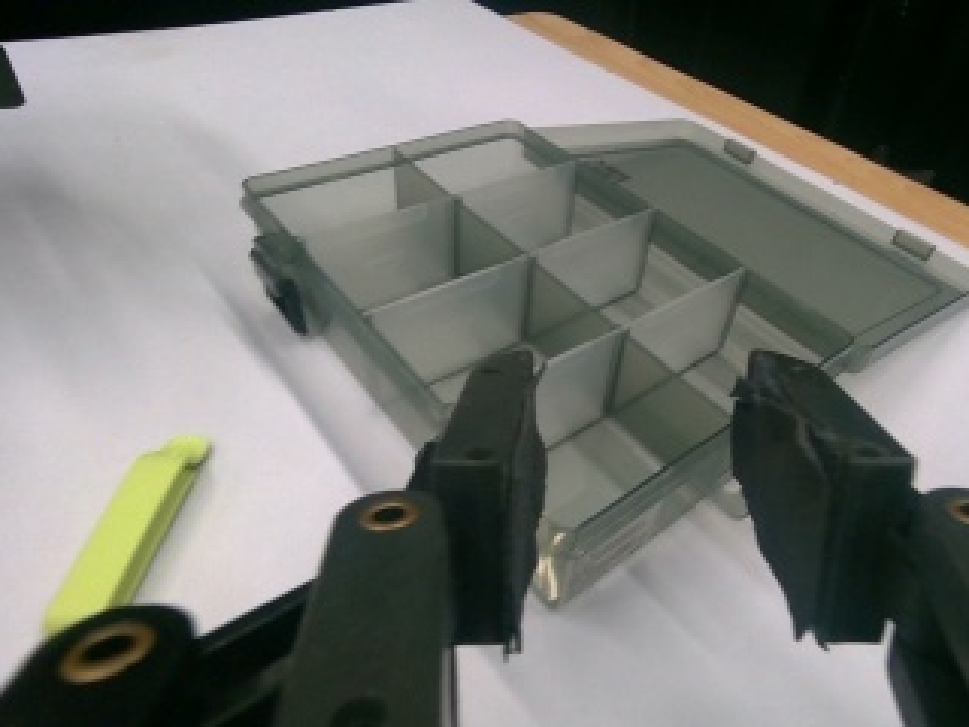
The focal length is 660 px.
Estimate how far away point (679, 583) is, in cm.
19.3
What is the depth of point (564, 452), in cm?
22.3
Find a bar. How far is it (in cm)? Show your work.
Pixel: (125, 531)
Endpoints: (97, 520), (155, 554)
Span in pixels = √((155 − 97)² + (554 − 520)²) = 67 px
Real span ≈ 1.7 cm
Distance = focal length × real span ÷ span in pixels = 660 × 1.7 ÷ 67 = 16.7 cm
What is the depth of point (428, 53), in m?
0.480
